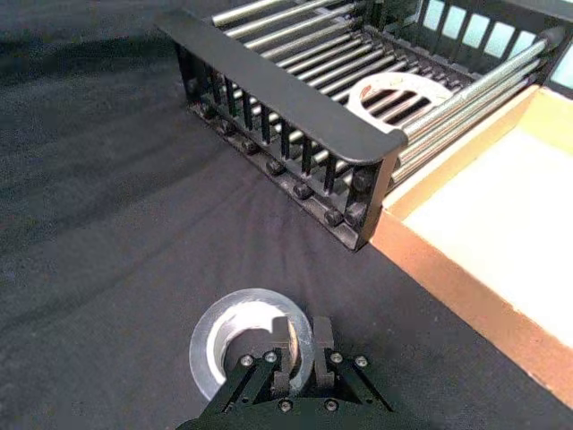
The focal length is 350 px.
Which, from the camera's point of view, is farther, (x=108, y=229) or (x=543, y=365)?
(x=108, y=229)

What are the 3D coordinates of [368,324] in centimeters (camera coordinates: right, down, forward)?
(4.6, 6.1, 20.4)

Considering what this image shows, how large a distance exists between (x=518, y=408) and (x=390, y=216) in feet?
0.382

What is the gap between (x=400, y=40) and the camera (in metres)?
0.379

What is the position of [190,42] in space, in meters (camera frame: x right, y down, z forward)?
(-0.067, -0.122, 0.240)

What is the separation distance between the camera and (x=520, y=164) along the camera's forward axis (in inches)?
11.21

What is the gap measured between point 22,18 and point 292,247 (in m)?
0.517

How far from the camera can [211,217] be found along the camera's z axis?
0.254m

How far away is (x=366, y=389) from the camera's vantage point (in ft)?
0.472

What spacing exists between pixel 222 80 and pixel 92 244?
0.188 metres

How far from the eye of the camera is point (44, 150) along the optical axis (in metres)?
0.301

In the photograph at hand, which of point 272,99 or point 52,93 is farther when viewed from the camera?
point 52,93

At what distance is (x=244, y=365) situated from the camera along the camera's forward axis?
153 mm

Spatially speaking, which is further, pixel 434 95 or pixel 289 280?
pixel 434 95

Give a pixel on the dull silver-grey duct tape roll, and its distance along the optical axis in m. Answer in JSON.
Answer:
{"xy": [235, 333], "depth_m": 0.190}

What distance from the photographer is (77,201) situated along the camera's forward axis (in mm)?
265

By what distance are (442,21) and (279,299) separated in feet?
1.022

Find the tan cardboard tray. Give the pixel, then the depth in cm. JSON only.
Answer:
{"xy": [501, 236], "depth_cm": 24.0}

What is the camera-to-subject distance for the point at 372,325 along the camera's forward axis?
0.203 m
